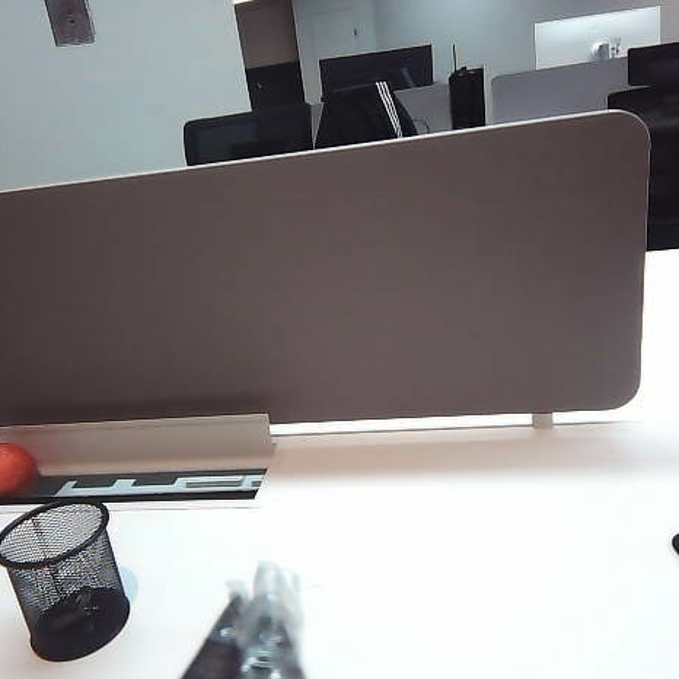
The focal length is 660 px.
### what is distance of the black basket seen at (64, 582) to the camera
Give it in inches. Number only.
20.6

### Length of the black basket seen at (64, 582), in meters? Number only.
0.127

